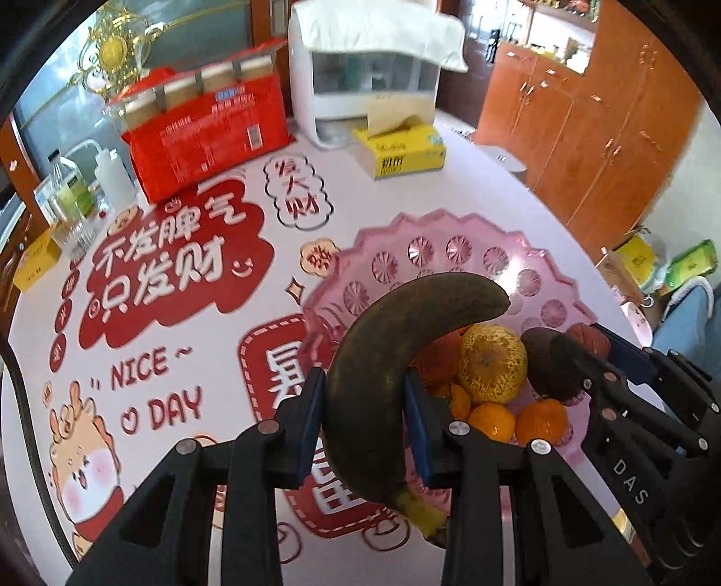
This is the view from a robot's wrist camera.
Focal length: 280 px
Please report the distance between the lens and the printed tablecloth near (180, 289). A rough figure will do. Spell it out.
Twenty-eight centimetres.
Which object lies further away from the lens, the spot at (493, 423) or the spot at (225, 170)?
The spot at (225, 170).
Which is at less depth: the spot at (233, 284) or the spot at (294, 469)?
The spot at (294, 469).
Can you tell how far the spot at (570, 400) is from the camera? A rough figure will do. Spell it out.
Eighteen centimetres.
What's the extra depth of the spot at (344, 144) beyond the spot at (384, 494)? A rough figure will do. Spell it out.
Thirty-five centimetres.
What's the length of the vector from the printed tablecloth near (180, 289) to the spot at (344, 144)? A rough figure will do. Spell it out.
Thirty-six centimetres.
